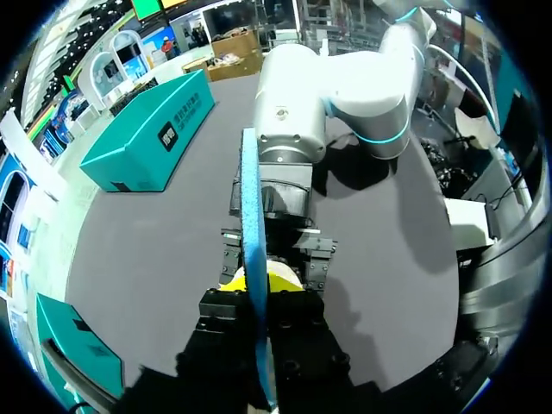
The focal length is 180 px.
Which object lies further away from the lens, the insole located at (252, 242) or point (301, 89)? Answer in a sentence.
Comparing the insole located at (252, 242) with point (301, 89), the object at greater depth is point (301, 89).
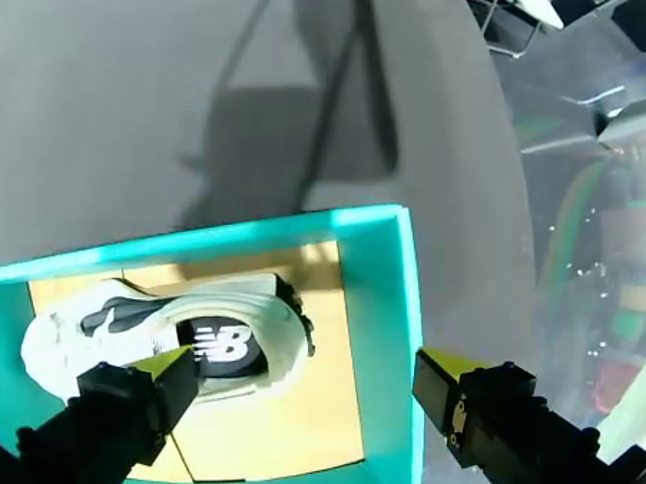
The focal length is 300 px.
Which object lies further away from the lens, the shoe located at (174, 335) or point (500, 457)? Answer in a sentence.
Comparing the shoe located at (174, 335) with point (500, 457), the object at greater depth is the shoe located at (174, 335).
